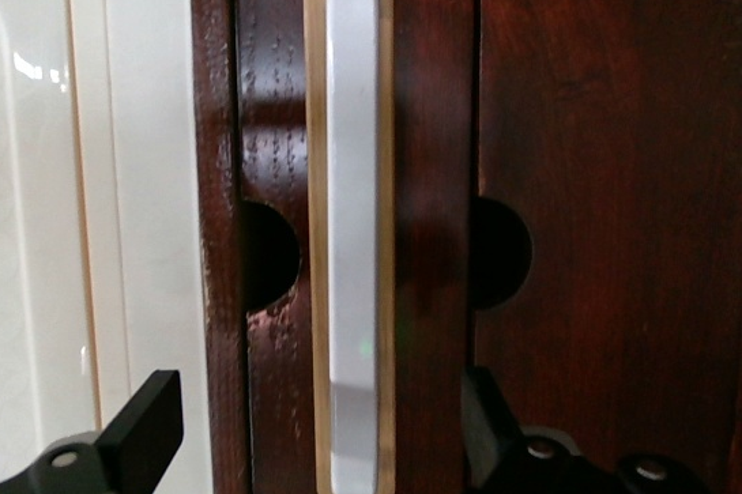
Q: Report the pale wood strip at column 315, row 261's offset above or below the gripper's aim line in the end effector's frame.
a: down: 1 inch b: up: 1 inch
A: b
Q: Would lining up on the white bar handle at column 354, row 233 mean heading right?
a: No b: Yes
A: b
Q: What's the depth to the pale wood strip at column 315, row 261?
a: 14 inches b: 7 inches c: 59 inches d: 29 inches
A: b
